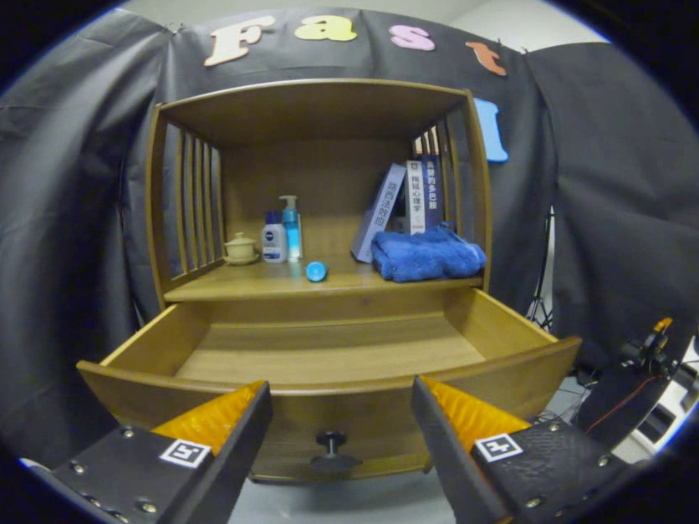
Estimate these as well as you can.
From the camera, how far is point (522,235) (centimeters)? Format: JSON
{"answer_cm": 91.8}
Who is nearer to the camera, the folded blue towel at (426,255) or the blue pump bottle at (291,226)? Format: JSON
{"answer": "folded blue towel"}
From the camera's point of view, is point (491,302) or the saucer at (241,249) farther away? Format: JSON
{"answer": "saucer at (241,249)"}
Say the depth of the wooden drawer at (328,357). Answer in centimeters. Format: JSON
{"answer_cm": 41.2}
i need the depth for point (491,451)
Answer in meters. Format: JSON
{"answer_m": 0.058}
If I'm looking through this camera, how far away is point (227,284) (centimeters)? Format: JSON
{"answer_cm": 44.1}
